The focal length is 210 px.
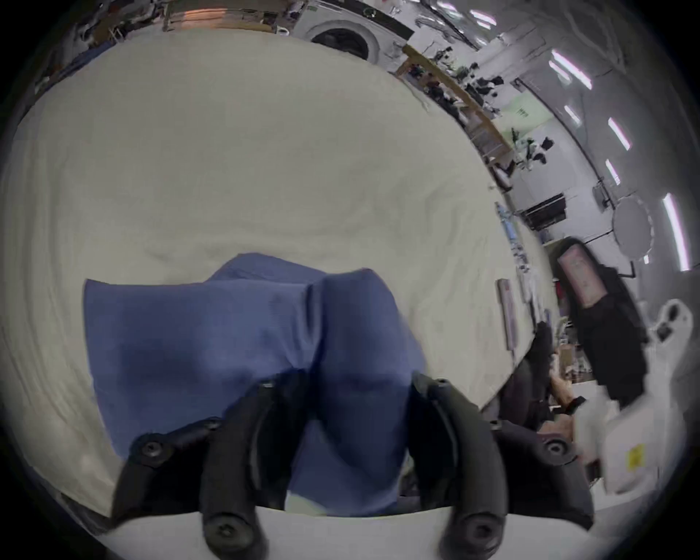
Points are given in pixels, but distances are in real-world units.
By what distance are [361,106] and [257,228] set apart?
1.088 ft

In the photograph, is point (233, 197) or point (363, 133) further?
point (363, 133)

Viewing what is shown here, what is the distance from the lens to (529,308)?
532 millimetres

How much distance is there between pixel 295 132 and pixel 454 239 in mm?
285

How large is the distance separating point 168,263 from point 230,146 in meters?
0.13

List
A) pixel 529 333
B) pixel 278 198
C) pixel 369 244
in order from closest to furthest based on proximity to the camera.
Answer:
pixel 278 198 < pixel 369 244 < pixel 529 333

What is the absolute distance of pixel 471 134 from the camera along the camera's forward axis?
3.21 metres

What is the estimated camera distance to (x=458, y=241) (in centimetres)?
31.9

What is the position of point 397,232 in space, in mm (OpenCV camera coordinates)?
(55, -56, 235)

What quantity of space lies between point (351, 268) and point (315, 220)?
0.06 m

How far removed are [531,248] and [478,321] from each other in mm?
1817

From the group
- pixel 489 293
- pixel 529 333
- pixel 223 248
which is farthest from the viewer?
pixel 529 333

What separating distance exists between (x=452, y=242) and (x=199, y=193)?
337mm

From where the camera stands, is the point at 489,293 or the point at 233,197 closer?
the point at 233,197

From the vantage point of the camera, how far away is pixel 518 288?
490 millimetres

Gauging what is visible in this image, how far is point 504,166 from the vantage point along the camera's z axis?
282.6 cm

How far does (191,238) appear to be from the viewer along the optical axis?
0.396ft

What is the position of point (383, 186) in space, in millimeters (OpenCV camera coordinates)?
(43, -121, 247)

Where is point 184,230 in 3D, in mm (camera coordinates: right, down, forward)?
(-122, -37, 118)

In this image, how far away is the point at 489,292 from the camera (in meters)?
0.35

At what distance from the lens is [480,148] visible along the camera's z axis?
11.708 ft

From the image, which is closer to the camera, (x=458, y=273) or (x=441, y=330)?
(x=441, y=330)

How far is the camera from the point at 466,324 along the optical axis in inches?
10.77
